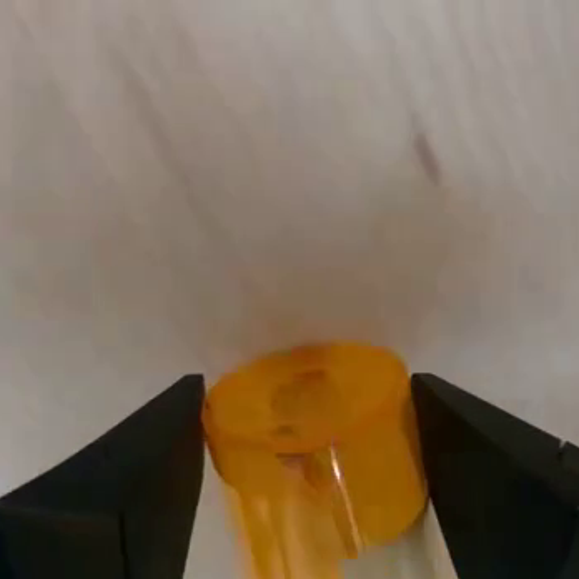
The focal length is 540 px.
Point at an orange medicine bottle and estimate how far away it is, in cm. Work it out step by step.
Pixel: (305, 436)
Endpoints: (229, 488), (420, 454)
Apparent size = sqrt((420 - 229)^2 + (488 - 454)^2) = 194 px
Actual size: about 3.4 cm
Distance from the camera = focal length * actual size / apparent size = 540 * 3.4 / 194 = 9.5 cm
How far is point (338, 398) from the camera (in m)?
0.096
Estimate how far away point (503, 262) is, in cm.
11.0
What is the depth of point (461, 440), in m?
0.082
